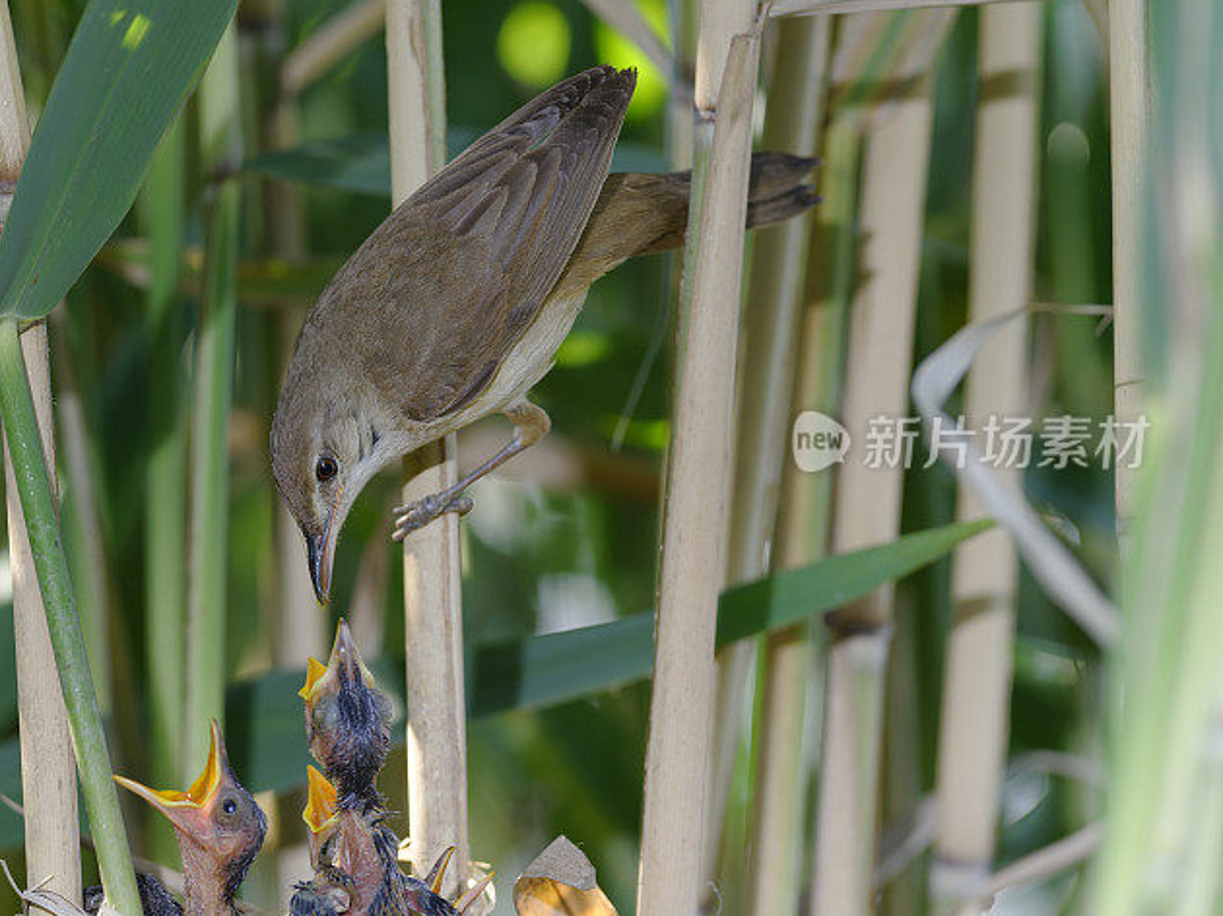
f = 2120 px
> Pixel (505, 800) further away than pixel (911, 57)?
yes
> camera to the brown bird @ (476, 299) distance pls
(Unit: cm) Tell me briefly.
Roughly 39.6 cm from the viewpoint.
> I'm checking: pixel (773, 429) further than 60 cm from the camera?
no
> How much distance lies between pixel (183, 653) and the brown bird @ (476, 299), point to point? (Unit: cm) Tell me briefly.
I get 8.7 cm.
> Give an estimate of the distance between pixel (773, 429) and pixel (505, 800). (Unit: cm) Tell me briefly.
Roughly 17.4 cm.
